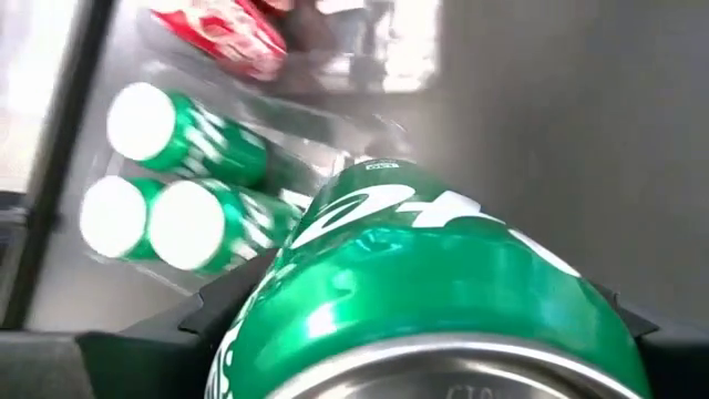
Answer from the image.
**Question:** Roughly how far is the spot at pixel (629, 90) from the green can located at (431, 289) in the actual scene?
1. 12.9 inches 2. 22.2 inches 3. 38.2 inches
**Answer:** 1

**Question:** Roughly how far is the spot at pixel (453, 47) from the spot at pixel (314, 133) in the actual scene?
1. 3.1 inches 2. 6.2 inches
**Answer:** 2

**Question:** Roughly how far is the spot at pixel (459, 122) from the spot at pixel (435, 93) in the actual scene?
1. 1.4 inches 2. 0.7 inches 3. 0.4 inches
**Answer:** 1

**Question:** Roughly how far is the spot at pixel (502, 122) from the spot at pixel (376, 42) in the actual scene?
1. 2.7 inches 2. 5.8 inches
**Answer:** 2

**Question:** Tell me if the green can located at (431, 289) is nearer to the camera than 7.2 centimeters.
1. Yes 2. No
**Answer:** 1

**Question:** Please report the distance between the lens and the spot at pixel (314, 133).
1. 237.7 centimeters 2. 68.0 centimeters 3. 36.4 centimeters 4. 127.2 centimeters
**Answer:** 3

